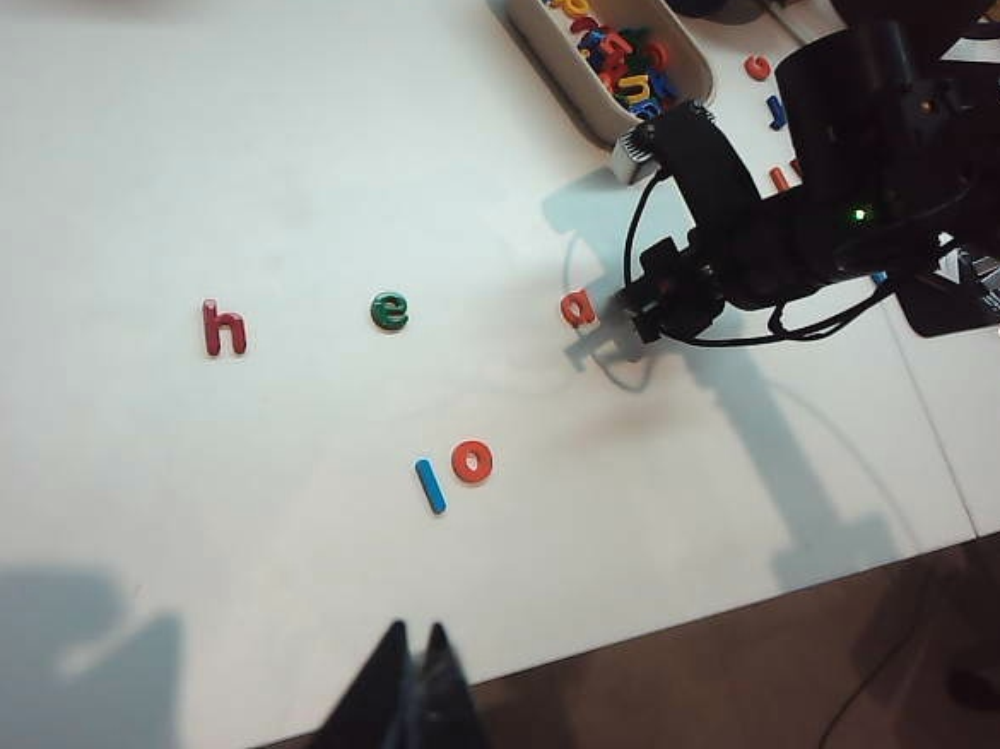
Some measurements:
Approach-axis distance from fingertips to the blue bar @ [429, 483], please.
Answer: 28.2 centimetres
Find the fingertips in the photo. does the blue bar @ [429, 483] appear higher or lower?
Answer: higher
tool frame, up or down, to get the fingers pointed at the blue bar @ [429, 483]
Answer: down
